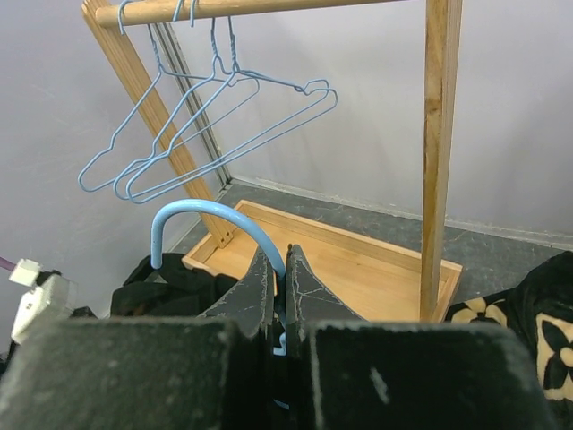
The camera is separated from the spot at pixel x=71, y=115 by 0.744 m.
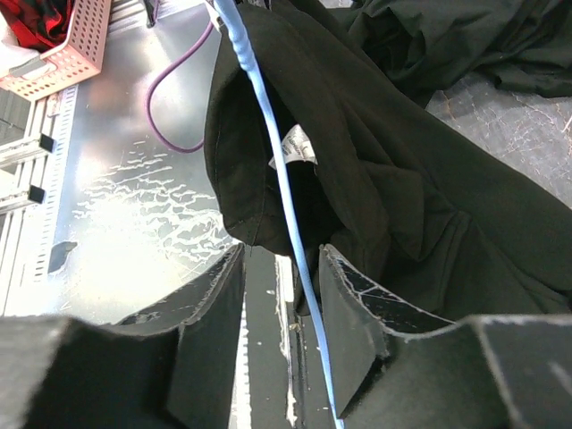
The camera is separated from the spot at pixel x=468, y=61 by 0.381 m.
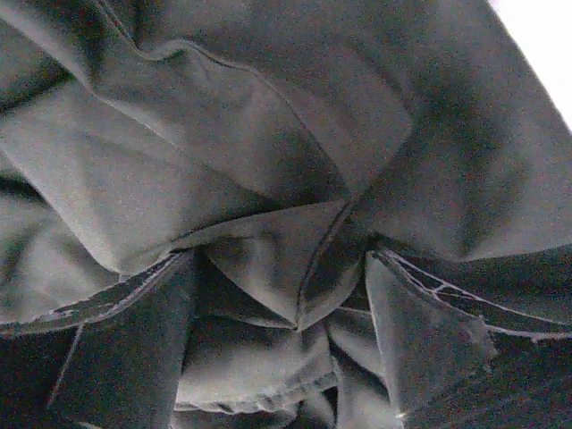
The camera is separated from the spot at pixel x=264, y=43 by 0.108 m.
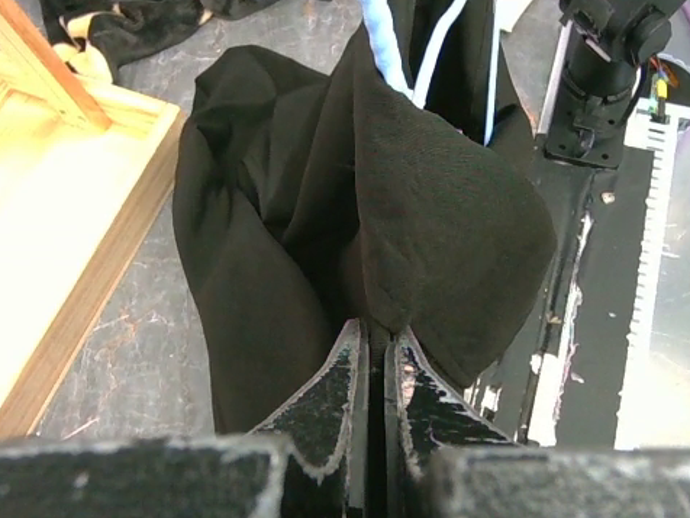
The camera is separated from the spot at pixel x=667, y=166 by 0.502 m.
